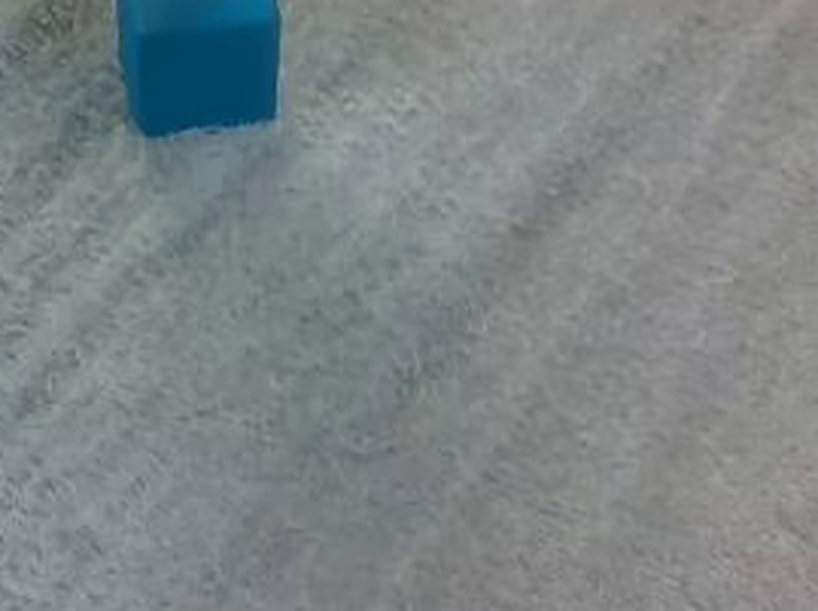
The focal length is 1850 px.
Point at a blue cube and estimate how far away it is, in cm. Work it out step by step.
Position in the image: (199, 16)
Edge pixels: (118, 36), (279, 23)
Size in the image = sqrt((279 - 118)^2 + (36 - 23)^2) = 162 px
Actual size: about 4.0 cm
Distance from the camera = focal length * actual size / size in the image = 1850 * 4.0 / 162 = 45.7 cm
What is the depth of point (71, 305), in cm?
43.5
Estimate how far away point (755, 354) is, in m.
0.42
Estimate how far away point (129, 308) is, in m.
0.43
